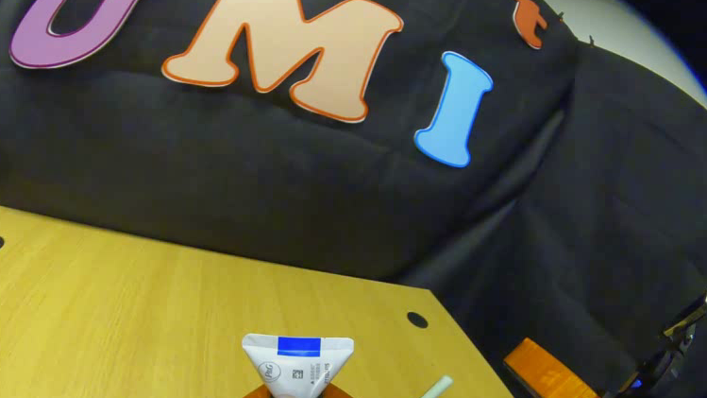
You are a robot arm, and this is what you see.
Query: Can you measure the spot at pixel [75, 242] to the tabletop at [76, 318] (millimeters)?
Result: roughly 184mm
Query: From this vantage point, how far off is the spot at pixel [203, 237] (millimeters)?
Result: The spot at pixel [203, 237] sits about 495mm away.
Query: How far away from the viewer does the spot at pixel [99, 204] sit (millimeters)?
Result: 398mm from the camera.
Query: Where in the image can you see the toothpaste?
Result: [296, 366]
